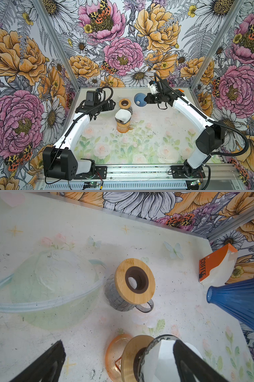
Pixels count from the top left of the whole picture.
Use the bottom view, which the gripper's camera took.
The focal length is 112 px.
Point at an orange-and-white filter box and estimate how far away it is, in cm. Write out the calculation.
Location: (212, 265)
Edges: (211, 253), (227, 280)
Span in the image = sqrt((227 - 211)**2 + (280 - 253)**2) = 31 px
True span ~ 13.0 cm
Distance = focal length * true span / span in the image = 112 * 13.0 / 31 = 47.0 cm
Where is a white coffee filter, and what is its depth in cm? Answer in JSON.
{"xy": [166, 358], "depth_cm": 14.8}
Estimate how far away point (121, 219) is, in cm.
43.6
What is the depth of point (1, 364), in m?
0.206
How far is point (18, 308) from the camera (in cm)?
23.9
